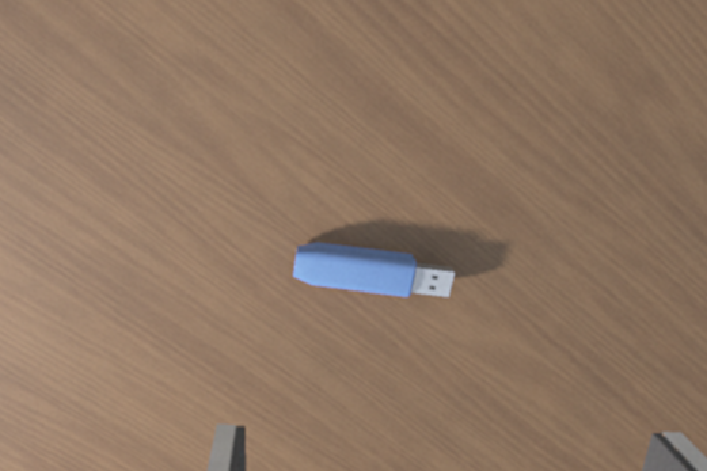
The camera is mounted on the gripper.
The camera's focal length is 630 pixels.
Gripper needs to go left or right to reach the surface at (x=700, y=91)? right
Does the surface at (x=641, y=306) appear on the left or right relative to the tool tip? right
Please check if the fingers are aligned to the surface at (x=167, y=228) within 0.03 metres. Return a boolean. false
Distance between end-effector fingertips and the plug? 0.084 metres
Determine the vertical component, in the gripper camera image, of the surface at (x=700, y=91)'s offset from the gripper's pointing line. 0.056 metres up
